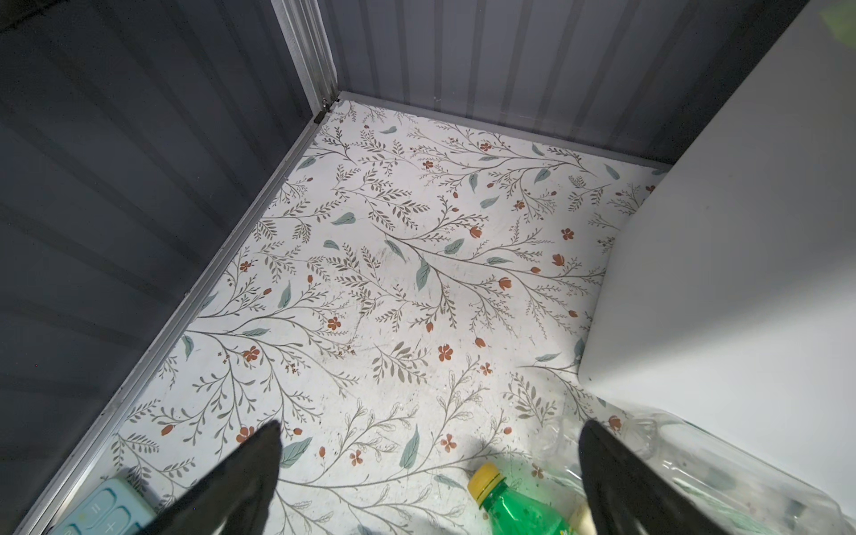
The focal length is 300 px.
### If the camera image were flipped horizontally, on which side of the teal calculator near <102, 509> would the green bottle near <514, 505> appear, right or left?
left

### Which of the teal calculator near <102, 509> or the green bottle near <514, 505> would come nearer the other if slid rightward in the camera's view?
the teal calculator

